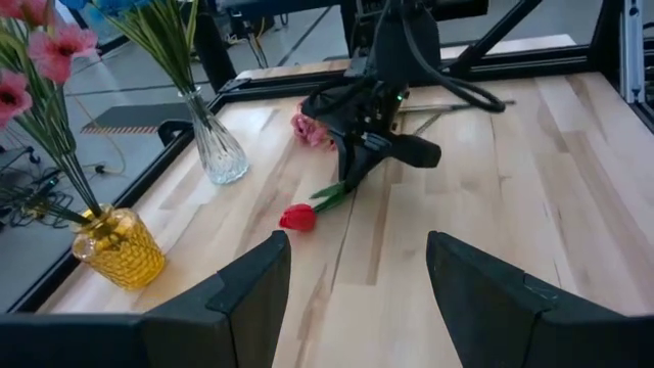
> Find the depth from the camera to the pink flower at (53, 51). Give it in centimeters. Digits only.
19
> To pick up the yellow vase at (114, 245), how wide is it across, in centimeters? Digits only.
9
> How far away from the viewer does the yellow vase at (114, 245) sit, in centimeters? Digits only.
35
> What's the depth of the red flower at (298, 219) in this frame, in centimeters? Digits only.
40
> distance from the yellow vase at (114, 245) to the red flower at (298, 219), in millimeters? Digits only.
201
